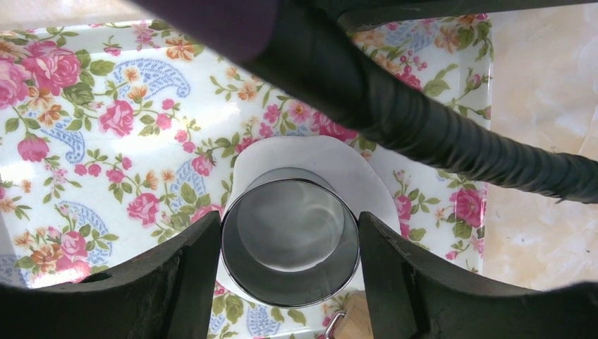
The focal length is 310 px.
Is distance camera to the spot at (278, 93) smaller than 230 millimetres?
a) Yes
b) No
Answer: a
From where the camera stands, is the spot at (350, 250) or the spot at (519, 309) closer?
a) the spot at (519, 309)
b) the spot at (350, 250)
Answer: a
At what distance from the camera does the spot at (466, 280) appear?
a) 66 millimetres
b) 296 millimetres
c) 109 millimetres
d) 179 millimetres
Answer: a
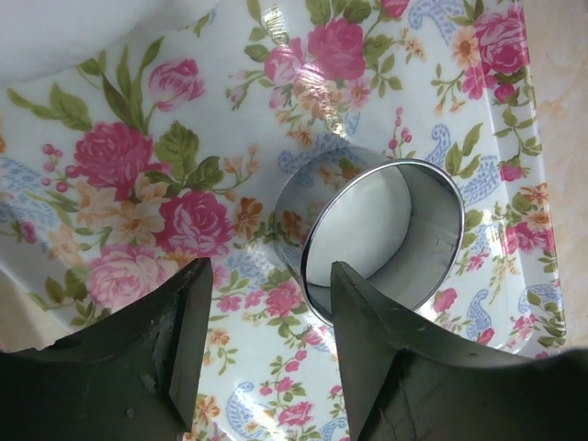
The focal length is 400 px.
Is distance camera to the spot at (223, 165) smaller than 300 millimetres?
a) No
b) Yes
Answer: b
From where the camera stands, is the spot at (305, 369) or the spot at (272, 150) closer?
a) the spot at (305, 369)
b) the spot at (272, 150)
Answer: b
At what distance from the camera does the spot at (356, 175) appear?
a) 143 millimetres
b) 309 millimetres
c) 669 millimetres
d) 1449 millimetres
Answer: a
